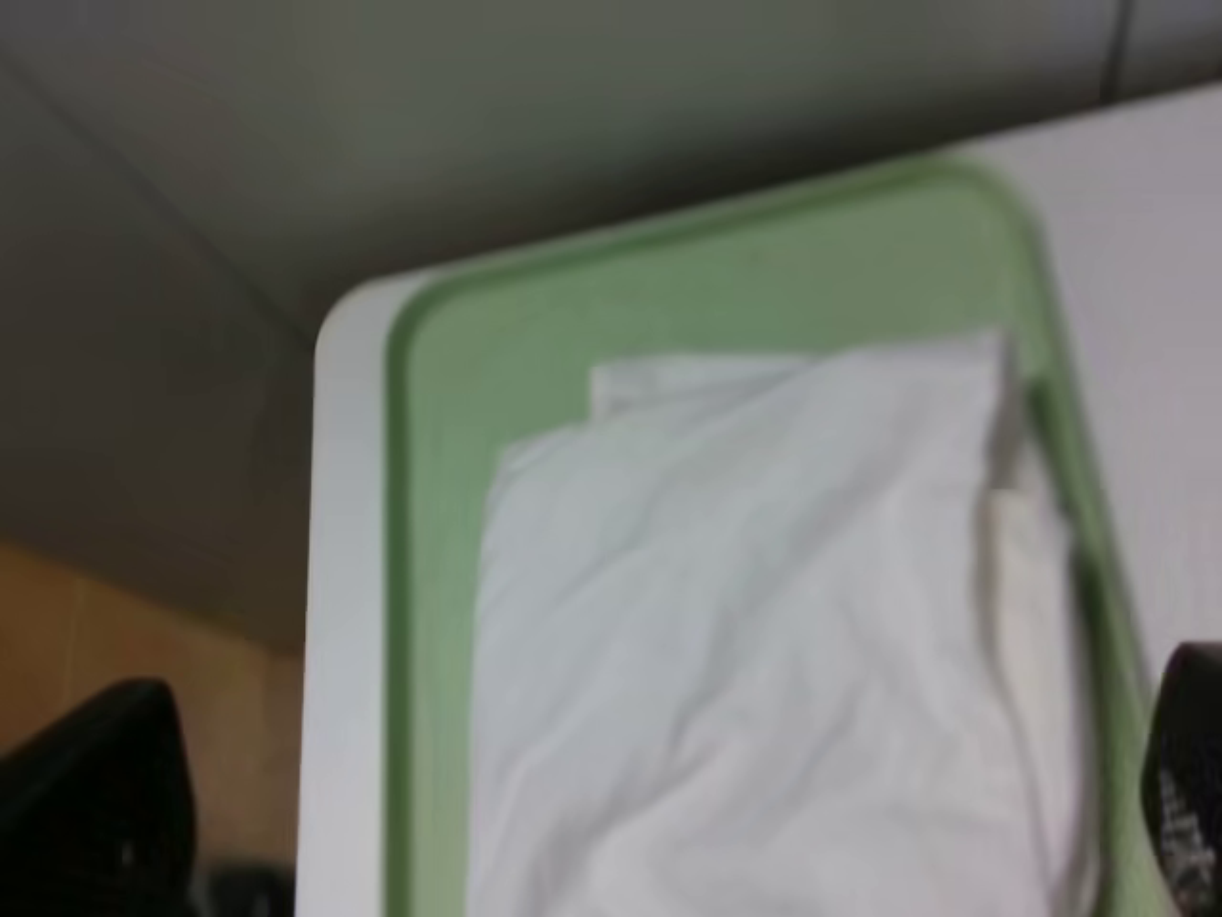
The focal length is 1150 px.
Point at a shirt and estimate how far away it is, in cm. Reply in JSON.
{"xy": [764, 652], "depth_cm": 39.3}
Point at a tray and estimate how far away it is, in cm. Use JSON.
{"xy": [436, 575], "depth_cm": 44.2}
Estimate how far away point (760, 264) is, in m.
0.444
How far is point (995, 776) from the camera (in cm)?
36.5
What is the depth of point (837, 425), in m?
0.399
